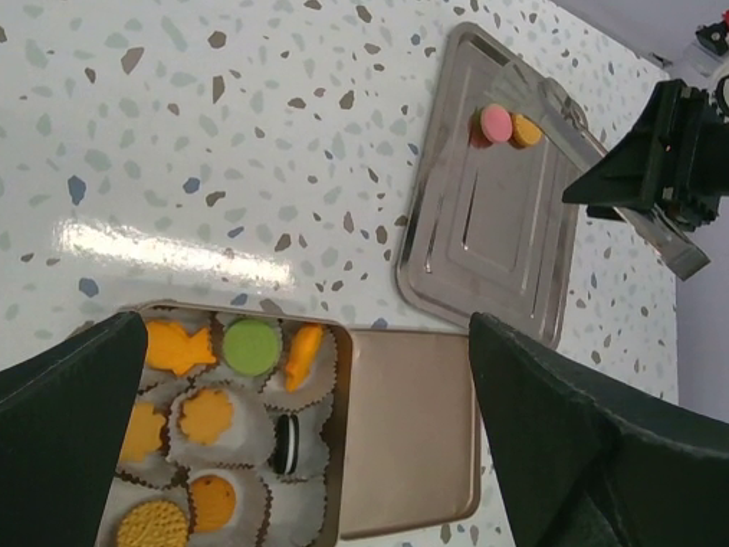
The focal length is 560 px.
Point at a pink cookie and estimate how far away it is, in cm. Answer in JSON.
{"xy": [493, 115], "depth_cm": 65.2}
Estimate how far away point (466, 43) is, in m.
0.662
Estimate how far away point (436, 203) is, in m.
0.606
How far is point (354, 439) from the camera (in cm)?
51.4
